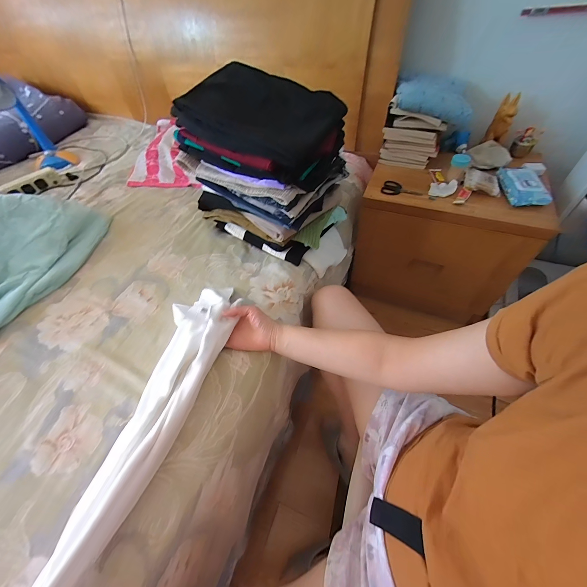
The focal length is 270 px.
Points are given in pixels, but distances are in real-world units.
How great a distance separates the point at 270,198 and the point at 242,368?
350 mm

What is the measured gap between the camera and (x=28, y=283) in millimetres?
647

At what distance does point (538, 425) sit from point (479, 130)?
37.35 inches

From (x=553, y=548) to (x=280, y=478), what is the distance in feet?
2.321

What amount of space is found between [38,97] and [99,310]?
1.228 m

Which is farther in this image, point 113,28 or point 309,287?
point 113,28

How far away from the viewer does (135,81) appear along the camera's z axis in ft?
3.567

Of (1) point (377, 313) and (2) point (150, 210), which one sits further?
(1) point (377, 313)

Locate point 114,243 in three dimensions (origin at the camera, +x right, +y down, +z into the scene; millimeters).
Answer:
(-511, -143, 776)

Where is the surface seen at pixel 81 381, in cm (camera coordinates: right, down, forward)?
(-40.8, 16.9, 52.5)

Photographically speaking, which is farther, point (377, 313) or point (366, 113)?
point (377, 313)

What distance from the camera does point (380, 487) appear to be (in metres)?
0.405

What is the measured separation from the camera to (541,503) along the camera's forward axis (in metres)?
0.217

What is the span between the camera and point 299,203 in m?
0.603

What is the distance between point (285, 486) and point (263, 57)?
1304 mm

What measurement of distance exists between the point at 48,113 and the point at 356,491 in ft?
5.697

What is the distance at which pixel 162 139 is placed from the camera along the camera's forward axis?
3.328 ft

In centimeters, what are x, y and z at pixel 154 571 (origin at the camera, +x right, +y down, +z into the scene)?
(-19.0, 37.9, 37.2)

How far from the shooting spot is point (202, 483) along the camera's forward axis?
1.385ft

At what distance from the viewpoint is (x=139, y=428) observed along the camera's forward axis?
1.389 ft

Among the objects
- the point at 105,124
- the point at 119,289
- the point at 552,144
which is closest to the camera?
the point at 119,289

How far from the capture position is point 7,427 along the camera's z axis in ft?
1.574

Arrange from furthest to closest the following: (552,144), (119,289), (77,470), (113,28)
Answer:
(113,28) > (552,144) > (119,289) > (77,470)
